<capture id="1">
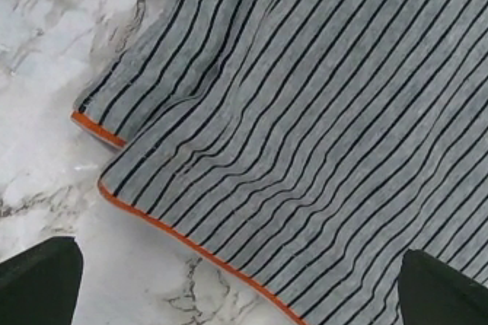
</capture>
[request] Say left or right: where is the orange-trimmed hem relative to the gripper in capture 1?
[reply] left
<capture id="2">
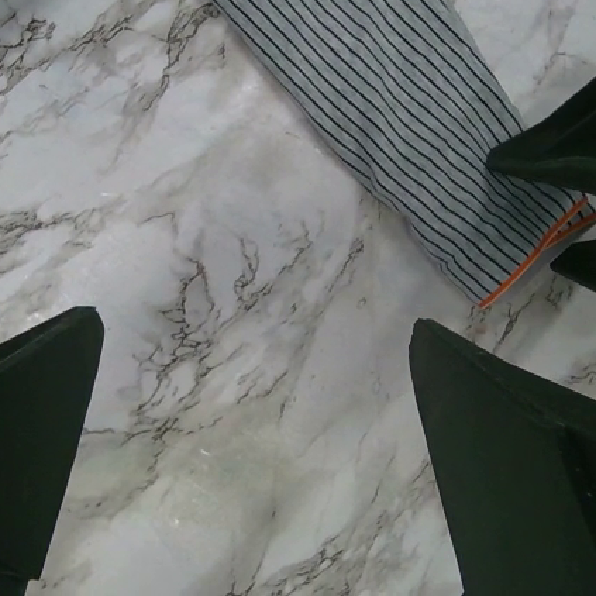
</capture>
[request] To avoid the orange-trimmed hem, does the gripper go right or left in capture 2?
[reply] left
